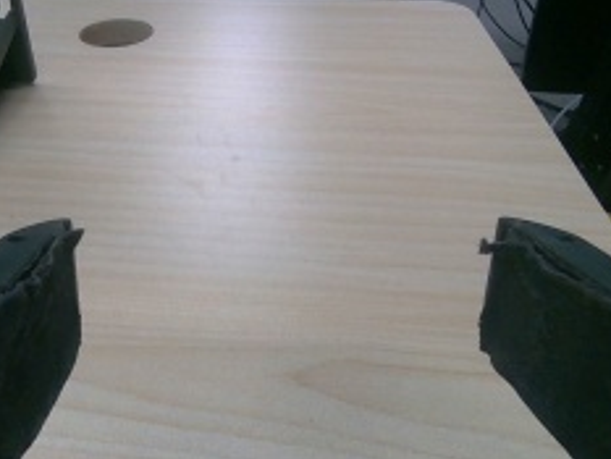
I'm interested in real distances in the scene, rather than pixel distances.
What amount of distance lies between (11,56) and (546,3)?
1209 millimetres

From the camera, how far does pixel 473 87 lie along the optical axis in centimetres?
34.1

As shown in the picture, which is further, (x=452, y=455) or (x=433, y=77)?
(x=433, y=77)

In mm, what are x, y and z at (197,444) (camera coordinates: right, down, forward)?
(-30, 60, 157)

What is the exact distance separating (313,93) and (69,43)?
0.167 meters

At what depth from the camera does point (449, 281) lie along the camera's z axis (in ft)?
0.709

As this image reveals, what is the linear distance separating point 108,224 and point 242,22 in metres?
0.232

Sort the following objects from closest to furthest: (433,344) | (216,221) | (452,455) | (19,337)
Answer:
(19,337), (452,455), (433,344), (216,221)

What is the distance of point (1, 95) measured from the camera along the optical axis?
0.967ft

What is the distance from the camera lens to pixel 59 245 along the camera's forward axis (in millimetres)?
85

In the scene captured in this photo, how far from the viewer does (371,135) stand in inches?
11.47

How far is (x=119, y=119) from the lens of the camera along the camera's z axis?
285 millimetres

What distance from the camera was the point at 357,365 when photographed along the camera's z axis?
18.3cm

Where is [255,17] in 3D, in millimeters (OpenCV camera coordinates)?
(-37, -154, 407)

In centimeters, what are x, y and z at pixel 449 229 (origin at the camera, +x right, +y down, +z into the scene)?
(5.7, 0.0, 23.9)

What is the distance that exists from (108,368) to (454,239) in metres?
0.140

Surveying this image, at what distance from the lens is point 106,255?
20.9cm

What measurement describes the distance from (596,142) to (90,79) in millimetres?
1341

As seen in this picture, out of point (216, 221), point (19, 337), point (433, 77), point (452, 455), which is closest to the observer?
point (19, 337)

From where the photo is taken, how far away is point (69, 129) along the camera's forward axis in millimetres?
274

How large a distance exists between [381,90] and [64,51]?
0.199m

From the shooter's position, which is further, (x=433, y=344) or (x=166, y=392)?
(x=433, y=344)

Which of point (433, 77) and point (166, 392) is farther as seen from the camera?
point (433, 77)
